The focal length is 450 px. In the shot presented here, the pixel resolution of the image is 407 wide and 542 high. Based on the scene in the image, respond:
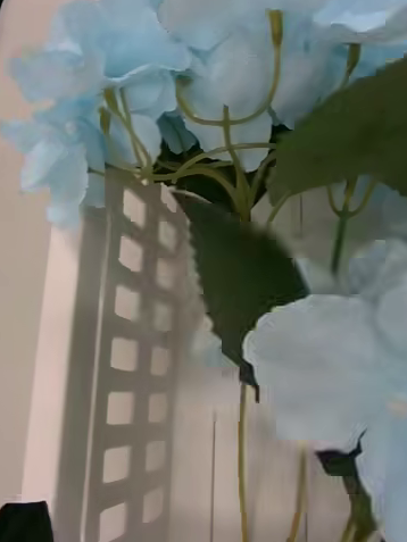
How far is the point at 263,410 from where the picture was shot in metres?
0.255

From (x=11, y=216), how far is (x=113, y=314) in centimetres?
19.1

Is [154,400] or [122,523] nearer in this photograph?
[122,523]

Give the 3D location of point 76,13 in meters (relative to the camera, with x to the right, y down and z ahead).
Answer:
(-0.041, -0.084, 0.149)

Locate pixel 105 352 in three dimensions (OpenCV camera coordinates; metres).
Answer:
(-0.045, 0.038, 0.206)

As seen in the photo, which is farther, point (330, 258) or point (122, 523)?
point (330, 258)

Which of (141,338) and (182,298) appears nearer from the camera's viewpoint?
(141,338)

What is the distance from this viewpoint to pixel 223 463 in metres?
0.251

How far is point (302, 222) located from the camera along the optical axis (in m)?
0.281

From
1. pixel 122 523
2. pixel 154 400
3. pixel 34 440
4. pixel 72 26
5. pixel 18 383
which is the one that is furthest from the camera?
pixel 18 383

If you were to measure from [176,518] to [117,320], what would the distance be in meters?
0.125

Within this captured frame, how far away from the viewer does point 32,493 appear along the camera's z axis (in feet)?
0.560

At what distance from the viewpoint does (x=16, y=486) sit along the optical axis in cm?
29.3

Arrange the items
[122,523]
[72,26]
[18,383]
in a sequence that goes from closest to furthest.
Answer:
[72,26], [122,523], [18,383]

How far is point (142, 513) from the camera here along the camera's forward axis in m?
0.230

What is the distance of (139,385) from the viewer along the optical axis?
0.233 m

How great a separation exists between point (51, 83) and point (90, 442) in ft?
0.468

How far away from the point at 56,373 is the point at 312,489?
0.153 m

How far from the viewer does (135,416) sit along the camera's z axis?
22.7 centimetres

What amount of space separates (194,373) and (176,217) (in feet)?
0.325

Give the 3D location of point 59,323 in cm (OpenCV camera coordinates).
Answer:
(-6.0, 2.2, 18.8)

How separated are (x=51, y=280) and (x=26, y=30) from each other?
0.326m

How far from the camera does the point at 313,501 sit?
23.4cm
